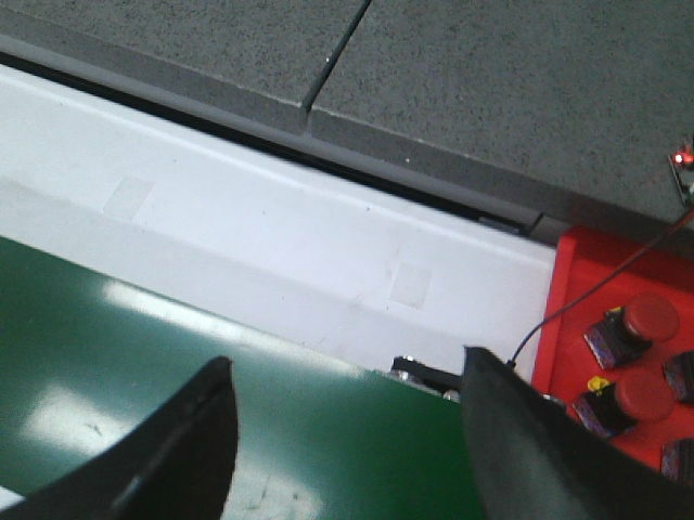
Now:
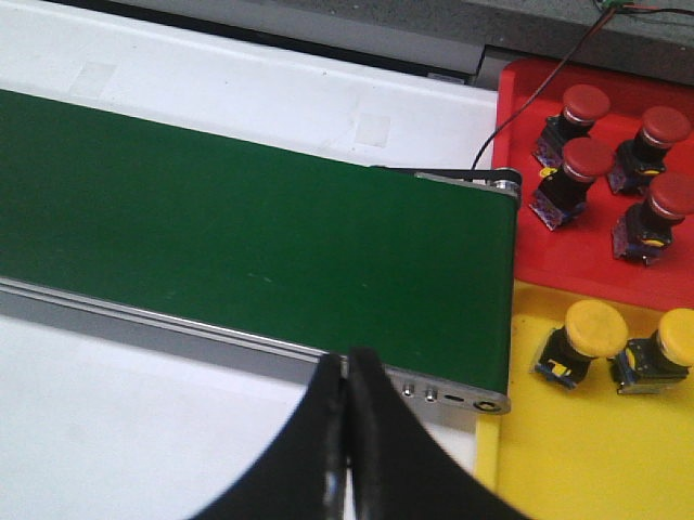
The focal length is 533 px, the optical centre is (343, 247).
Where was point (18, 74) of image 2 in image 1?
[55, 185]
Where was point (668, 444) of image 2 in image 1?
out of view
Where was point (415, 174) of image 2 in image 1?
[447, 394]
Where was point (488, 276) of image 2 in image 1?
out of view
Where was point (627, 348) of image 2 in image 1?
out of view
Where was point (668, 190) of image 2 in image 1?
out of view
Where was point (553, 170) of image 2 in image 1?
[604, 382]
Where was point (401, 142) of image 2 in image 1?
[441, 305]
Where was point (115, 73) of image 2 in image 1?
[152, 191]
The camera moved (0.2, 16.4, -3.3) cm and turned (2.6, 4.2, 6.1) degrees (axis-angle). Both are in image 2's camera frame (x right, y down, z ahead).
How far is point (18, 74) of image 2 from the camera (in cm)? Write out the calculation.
Same point in image 1: (55, 185)
Lens distortion: small
With the camera's turn undone = (55, 185) rotated by (-2.6, -4.2, -6.1) degrees = (-1, 241)
Parallax in y = 241 − 74 = 167 px
Pixels from centre = 241 − 247 = -6 px
Depth = (focal length × move down − pixels from centre × move ahead) ÷ parallax = (533 × 16.4 − (-6) × (-3.3)) ÷ 167 = (8741.2 − 19.8) ÷ 167 = 8721.4 ÷ 167 = 52.2 cm
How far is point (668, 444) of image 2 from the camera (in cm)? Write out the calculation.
Same point in image 1: out of view, so can't triangulate
Estimated depth ≈ 36.7 cm
